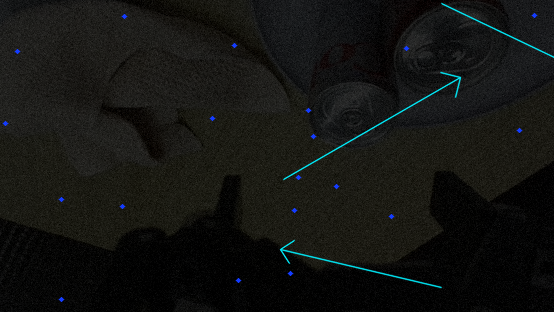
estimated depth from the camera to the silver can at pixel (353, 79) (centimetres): 20.1
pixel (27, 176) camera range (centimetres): 50.4
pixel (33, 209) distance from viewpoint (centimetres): 57.1
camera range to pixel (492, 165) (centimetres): 38.3
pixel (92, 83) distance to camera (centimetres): 31.5
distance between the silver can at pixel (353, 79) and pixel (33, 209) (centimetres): 59.1
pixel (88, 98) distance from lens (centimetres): 31.1
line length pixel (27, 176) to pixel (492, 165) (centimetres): 60.2
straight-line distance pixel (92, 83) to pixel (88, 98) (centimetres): 1.5
